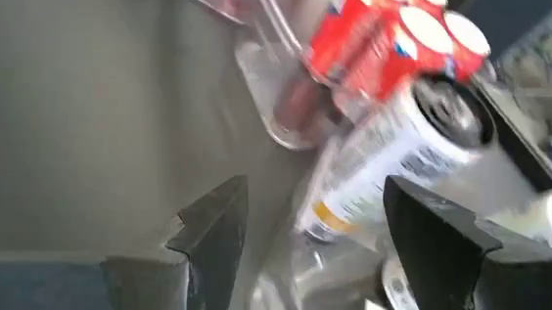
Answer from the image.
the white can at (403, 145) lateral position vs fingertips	Right by 5.0 centimetres.
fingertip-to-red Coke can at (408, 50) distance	21.4 centimetres.
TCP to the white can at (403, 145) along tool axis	5.7 centimetres.
